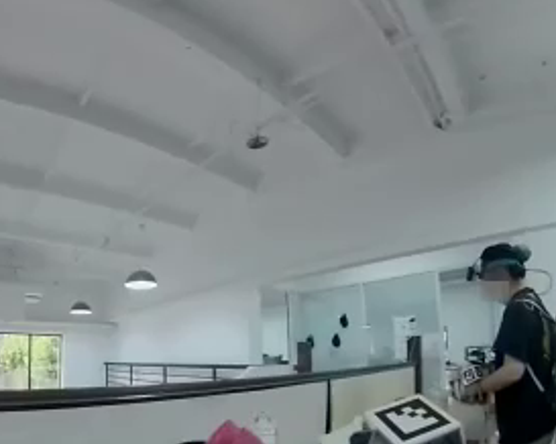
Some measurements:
Operator: Estimate depth: point x=43, y=377.
Robot: 3.75 meters.
Operator: Any idea how far point x=43, y=377 is from point x=43, y=251?
Robot: 2.43 meters.
Operator: What distance separates point x=422, y=218 from the camera?
Robot: 3.61 meters.
